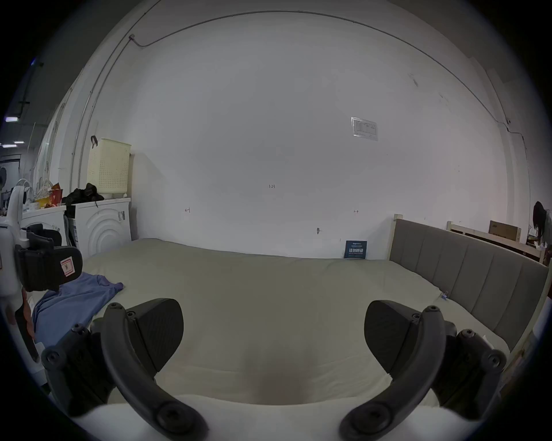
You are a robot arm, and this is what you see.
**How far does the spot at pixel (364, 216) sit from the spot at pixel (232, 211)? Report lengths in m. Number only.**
0.953

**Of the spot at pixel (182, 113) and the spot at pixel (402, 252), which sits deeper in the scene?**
spot at pixel (182, 113)

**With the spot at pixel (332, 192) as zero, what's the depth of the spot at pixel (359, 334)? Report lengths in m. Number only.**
-0.691

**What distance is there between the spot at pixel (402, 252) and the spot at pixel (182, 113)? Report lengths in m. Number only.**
1.959

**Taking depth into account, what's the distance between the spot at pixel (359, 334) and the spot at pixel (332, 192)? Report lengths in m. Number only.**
0.888

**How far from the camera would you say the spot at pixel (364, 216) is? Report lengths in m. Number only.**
1.080

